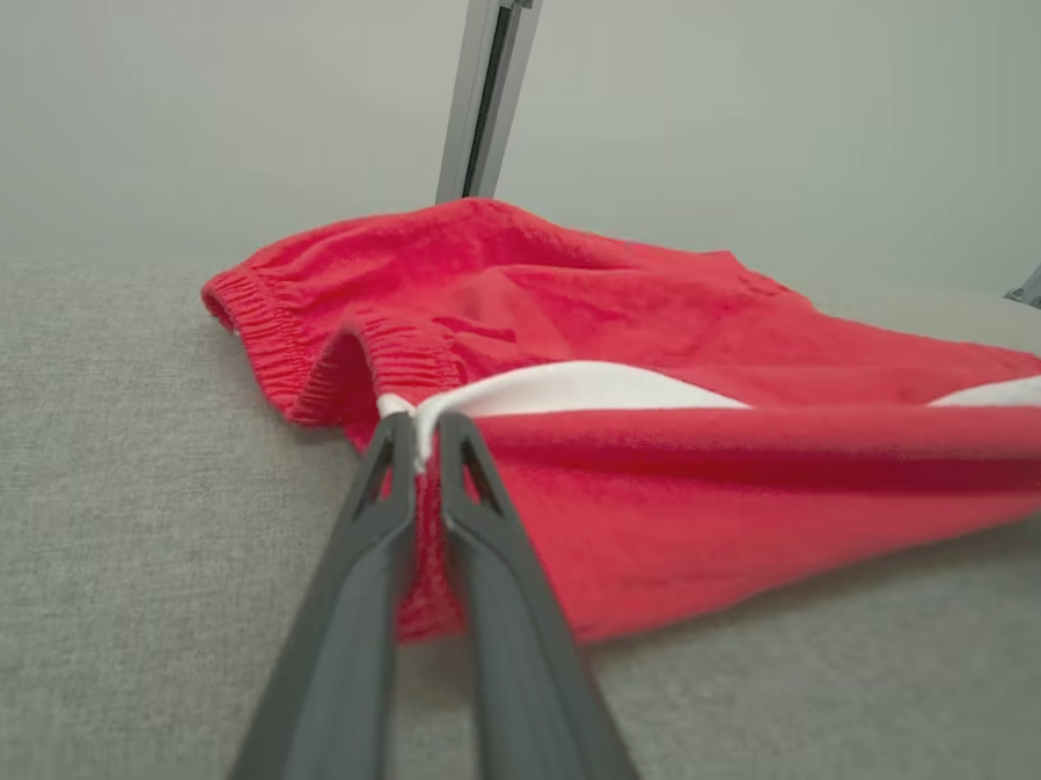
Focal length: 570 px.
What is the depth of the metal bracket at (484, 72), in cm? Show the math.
True span: about 6.3 cm
Edges: (459, 68), (522, 80)
Apparent span = sqrt((522 - 459)^2 + (80 - 68)^2) = 64 px
Distance = focal length * true span / apparent span = 570 * 6.3 / 64 = 56.1 cm
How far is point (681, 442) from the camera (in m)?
0.13
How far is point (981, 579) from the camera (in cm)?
18.2
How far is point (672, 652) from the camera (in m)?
0.15
